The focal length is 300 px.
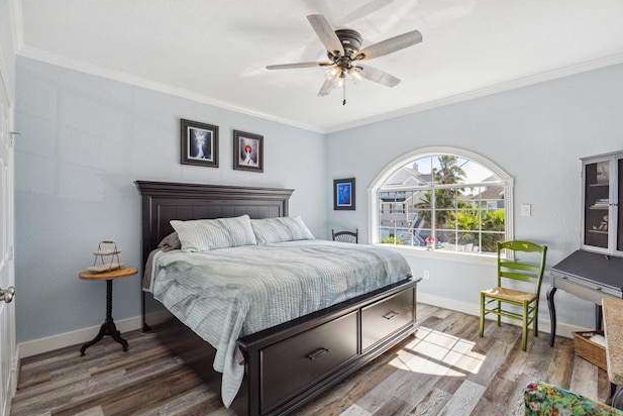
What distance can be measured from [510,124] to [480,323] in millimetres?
2174

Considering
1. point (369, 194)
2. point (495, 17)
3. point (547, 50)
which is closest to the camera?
point (495, 17)

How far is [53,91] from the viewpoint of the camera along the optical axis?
279 cm

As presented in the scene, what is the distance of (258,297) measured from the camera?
71.3 inches

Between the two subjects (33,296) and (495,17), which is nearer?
(495,17)

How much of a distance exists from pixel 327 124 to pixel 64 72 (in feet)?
11.1

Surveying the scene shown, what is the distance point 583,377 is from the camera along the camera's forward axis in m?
2.25

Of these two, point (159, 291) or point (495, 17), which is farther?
point (159, 291)

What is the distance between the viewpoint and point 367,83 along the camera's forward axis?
10.8 feet

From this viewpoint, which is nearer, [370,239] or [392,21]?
[392,21]

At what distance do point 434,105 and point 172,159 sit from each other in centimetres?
331

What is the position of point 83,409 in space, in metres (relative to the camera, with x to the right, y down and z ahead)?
(-1.47, 1.30, 1.96)

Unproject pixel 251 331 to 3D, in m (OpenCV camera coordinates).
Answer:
(-0.35, 0.73, 1.78)

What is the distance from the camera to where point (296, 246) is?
10.7 feet

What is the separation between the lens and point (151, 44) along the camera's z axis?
2.56 m

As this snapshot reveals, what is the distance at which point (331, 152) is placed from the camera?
524cm

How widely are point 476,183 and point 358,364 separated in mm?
2611

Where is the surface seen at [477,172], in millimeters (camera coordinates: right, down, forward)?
(2039, -440, 3675)

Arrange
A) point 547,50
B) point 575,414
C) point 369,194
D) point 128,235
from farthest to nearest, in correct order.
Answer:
point 369,194
point 128,235
point 547,50
point 575,414

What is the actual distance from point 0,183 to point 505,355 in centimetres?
376

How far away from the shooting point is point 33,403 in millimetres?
2021

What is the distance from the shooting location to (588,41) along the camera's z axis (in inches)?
96.3

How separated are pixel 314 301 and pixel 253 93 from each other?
262 centimetres
